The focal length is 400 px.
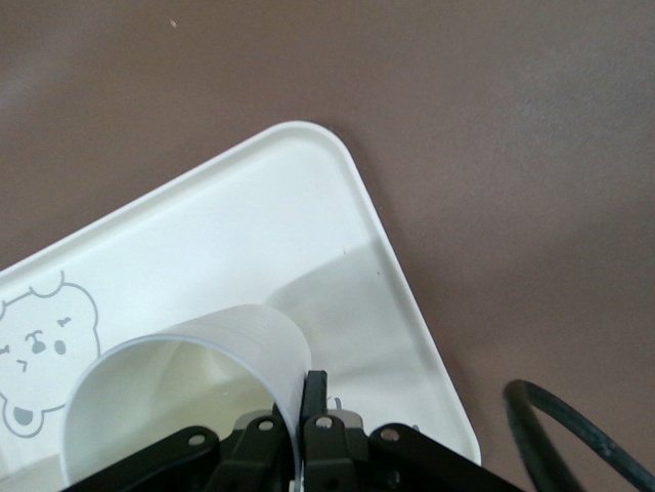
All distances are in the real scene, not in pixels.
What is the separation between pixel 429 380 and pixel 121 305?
0.189 m

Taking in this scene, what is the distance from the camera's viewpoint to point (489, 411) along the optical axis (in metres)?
0.209

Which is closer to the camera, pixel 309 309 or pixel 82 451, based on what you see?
pixel 82 451

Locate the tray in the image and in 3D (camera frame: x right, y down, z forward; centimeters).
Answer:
(276, 205), at (-3.0, -2.4, 22.3)

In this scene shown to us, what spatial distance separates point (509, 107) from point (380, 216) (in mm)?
86

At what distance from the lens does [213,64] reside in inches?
9.03

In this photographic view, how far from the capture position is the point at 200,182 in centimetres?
22.8

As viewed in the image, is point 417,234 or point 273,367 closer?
point 273,367

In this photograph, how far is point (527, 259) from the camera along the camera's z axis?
203 mm

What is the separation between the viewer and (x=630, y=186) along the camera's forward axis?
193 mm

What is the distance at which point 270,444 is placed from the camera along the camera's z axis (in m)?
0.108

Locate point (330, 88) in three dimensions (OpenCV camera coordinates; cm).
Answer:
(0.0, -8.8, 21.8)

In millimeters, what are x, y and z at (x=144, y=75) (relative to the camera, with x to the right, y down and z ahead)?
(-112, -104, 237)

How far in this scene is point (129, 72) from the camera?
239 mm

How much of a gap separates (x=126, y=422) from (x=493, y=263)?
18.3cm

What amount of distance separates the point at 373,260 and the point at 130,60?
190 mm

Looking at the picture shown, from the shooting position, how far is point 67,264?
0.251 m
